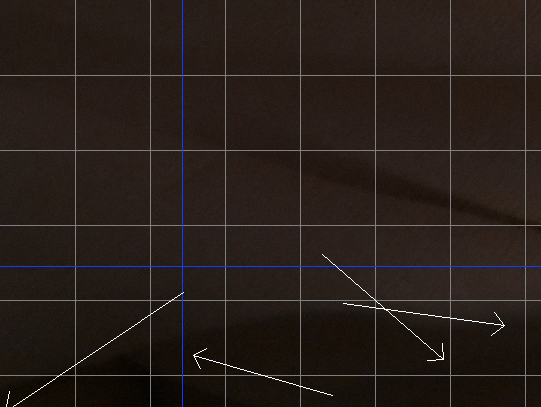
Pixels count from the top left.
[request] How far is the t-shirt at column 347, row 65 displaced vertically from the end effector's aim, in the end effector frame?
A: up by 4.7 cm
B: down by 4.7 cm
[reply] A
